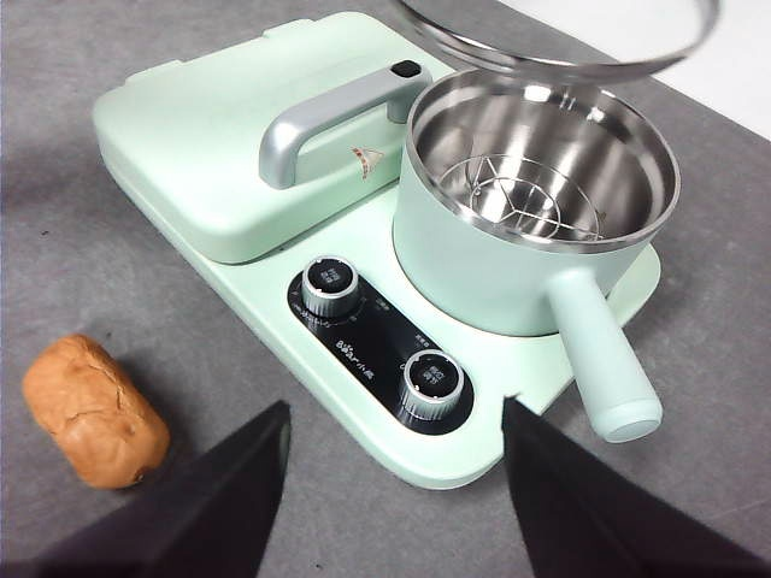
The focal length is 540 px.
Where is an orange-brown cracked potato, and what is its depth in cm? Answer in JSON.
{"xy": [81, 397], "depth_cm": 28.8}
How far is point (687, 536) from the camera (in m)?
0.071
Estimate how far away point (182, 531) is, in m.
0.073
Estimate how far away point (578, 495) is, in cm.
8.1
